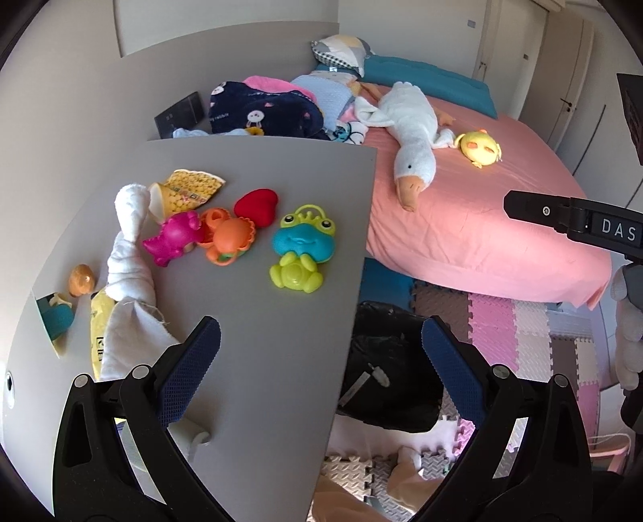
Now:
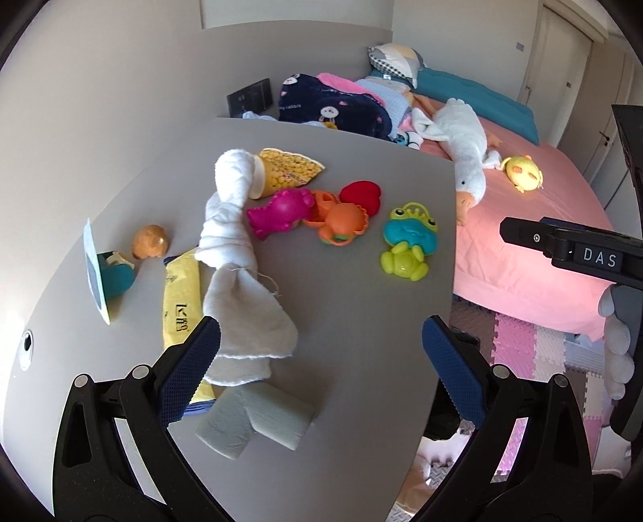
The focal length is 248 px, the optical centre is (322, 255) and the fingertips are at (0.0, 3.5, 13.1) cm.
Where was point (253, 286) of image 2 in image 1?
[144, 316]
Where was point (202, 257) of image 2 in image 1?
[109, 293]
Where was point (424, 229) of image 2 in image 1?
[315, 233]
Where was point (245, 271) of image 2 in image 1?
[137, 303]
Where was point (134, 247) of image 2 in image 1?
[69, 287]
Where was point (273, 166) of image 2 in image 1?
[171, 191]
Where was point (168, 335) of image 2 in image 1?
[94, 364]
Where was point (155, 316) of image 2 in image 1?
[87, 348]
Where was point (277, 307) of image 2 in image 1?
[165, 335]
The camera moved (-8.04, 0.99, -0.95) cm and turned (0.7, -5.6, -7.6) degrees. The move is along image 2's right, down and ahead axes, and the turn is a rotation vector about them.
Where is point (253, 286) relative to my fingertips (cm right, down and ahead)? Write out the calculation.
Match in image 1: (144, 316)
Lens distortion: too large to triangulate
Estimated depth ≈ 17.7 cm
Right of the camera = (x - centre x) × depth / focal length = (253 - 322) × 17.7 / 248 = -4.9 cm
Down from the camera = (y - centre y) × depth / focal length = (286 - 255) × 17.7 / 248 = 2.2 cm
Offset = (right, down, depth) - fingertips = (-4.9, 2.2, 17.7) - (0.0, 3.5, 13.1) = (-4.9, -1.3, 4.6) cm
If I closed now, would that point be between the fingertips? no
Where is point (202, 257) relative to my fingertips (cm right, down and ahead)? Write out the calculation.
Match in image 1: (109, 293)
Lens distortion: too large to triangulate
Estimated depth ≈ 18.5 cm
Right of the camera ≈ -9.7 cm
Down from the camera ≈ 0.2 cm
Offset = (right, down, depth) - fingertips = (-9.7, 0.2, 18.5) - (0.0, 3.5, 13.1) = (-9.7, -3.3, 5.4) cm
If I closed now, would that point be between the fingertips? no
